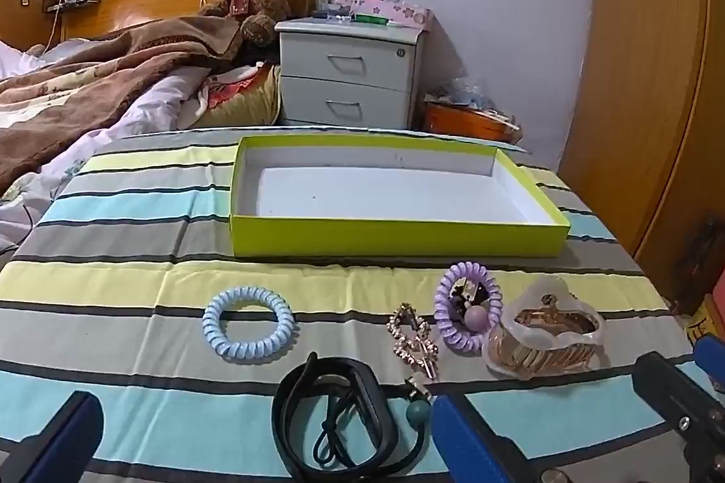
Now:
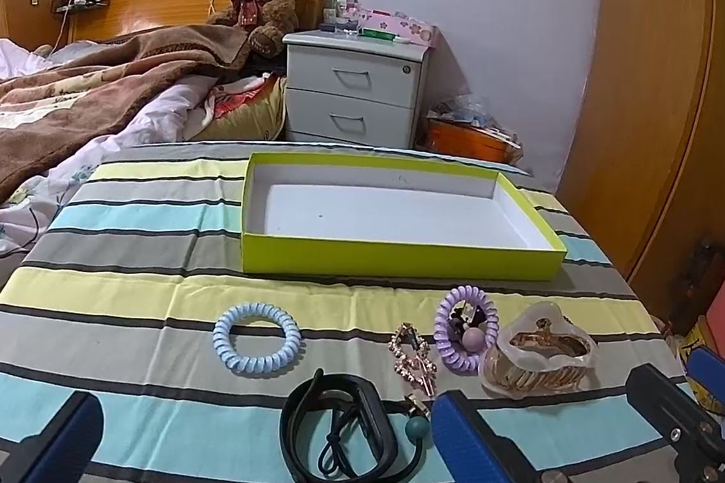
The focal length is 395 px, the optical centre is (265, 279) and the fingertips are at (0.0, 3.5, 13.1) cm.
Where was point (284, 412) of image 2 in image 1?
[277, 400]
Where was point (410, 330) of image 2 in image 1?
[409, 310]
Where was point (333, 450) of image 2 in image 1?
[329, 439]
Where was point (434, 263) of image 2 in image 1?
[432, 241]
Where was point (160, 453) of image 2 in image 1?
[148, 445]
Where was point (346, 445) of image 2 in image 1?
[343, 433]
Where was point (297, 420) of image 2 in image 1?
[290, 407]
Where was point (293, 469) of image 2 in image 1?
[287, 459]
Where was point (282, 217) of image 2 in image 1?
[274, 200]
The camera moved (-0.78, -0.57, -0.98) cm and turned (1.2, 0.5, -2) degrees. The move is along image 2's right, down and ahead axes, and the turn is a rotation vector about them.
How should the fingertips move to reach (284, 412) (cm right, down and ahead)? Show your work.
In image 1: (277, 400)
Lens distortion: too large to triangulate
Depth by eye ≈ 18.7 cm
Right of the camera ≈ 0.9 cm
Down from the camera ≈ 6.5 cm
From the fingertips = (right, down, depth) - fingertips = (0.9, 6.5, 18.7) - (0.0, 3.5, 13.1) = (0.9, 3.0, 5.6) cm
Is that point where the fingertips would close? no
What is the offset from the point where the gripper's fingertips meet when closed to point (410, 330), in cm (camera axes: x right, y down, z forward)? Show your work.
In image 1: (409, 310)
Lens distortion: small
Without the rotation = (409, 310) rotated by (-1.2, -0.5, 2) degrees = (404, 323)
Shift in y = 323 - 330 = -7 px, too small to triangulate
Depth by eye ≈ 23.7 cm
Right of the camera ≈ 9.2 cm
Down from the camera ≈ 3.2 cm
From the fingertips = (right, down, depth) - fingertips = (9.2, 3.2, 23.7) - (0.0, 3.5, 13.1) = (9.2, -0.3, 10.6) cm
Is that point where the fingertips would close? no
